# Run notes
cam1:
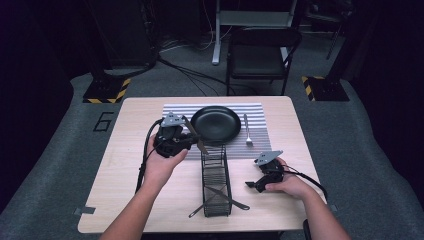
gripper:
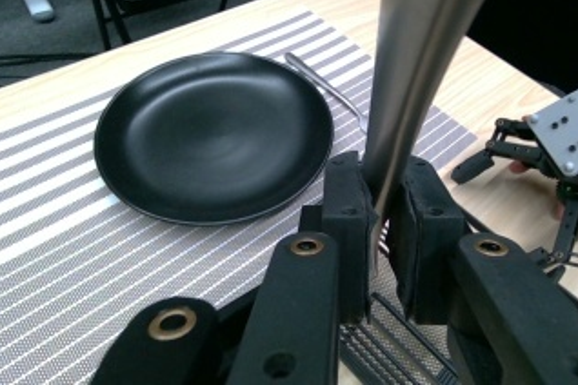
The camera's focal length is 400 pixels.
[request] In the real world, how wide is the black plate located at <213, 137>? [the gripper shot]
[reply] 21 cm.
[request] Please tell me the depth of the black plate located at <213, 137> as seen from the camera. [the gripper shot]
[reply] 38 cm.
